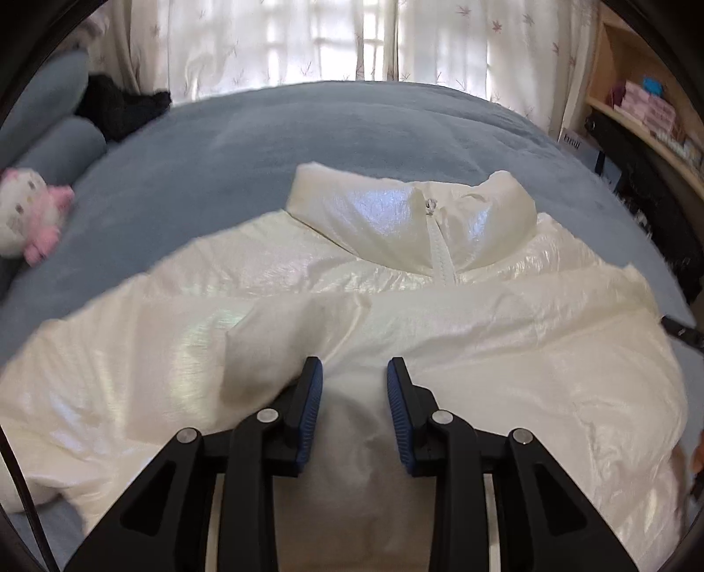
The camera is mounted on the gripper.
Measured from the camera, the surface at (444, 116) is 52.5 cm away.
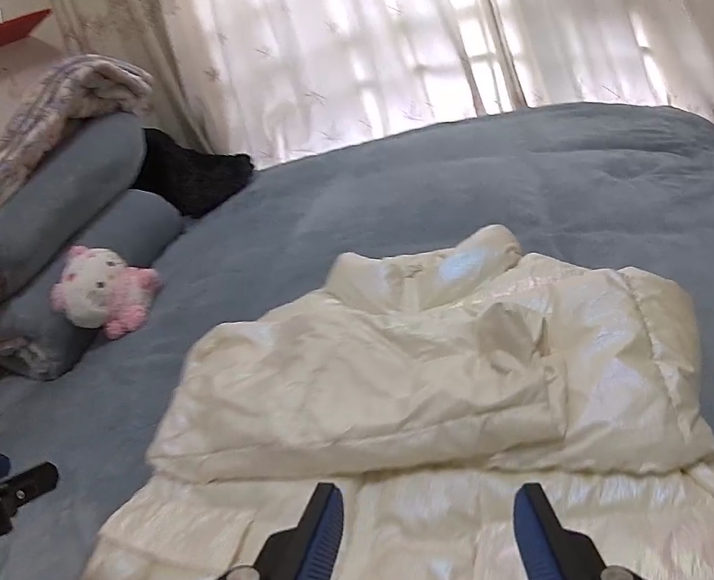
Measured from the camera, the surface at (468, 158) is 92.6 cm away.
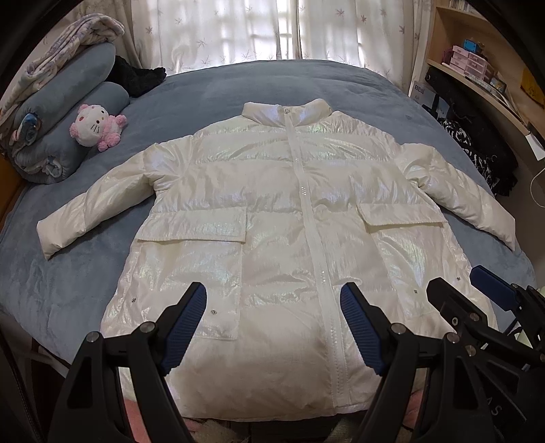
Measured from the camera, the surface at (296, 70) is 84.8 cm away.
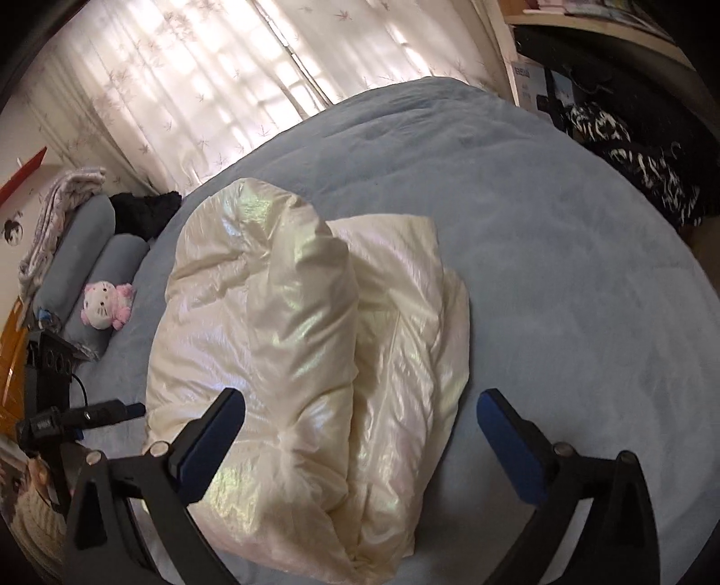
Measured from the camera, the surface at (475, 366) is 22.7 cm away.
